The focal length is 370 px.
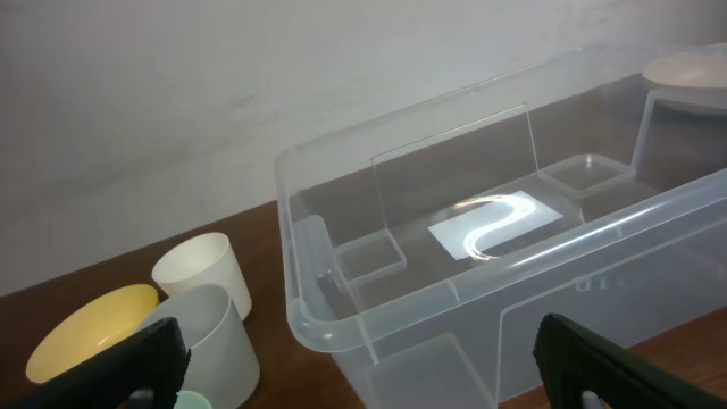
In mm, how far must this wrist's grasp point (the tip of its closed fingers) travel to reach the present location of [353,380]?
109

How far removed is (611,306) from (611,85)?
11.24 inches

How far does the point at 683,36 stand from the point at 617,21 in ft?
0.491

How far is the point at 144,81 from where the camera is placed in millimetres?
513

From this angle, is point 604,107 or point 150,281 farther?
point 150,281

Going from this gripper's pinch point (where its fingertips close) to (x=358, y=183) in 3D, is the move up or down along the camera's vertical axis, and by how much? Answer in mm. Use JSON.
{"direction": "up", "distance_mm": 58}

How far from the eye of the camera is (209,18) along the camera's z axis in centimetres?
49.7

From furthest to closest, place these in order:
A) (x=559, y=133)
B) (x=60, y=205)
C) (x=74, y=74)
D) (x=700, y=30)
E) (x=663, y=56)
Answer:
(x=700, y=30) → (x=60, y=205) → (x=74, y=74) → (x=559, y=133) → (x=663, y=56)

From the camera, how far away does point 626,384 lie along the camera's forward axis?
0.213ft

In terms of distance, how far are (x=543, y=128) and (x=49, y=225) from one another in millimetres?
725

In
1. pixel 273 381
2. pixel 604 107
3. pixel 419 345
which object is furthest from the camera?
pixel 604 107

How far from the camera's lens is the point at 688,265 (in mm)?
220

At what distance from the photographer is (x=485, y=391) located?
0.229 meters

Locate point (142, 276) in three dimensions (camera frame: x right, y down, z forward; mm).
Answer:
(-318, 102, 523)

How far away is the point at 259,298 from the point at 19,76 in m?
0.443

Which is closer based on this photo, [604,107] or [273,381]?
[273,381]

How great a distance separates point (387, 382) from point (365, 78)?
0.476 metres

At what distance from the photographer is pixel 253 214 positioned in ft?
1.969

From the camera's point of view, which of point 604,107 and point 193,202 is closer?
point 604,107

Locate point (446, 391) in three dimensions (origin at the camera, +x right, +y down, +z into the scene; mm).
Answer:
(48, 110, 217)

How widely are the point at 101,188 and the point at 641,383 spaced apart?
67.2 centimetres

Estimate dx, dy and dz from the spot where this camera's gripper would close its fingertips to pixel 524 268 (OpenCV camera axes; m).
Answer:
(0.071, -0.006, 0.067)

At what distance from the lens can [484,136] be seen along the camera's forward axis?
16.68 inches

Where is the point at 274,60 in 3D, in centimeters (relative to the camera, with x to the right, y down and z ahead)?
(-13.2, -21.1, 53.5)

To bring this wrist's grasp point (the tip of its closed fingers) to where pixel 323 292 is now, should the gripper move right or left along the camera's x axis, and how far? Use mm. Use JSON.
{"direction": "left", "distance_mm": 26}

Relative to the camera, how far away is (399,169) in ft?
1.369

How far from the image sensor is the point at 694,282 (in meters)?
0.233
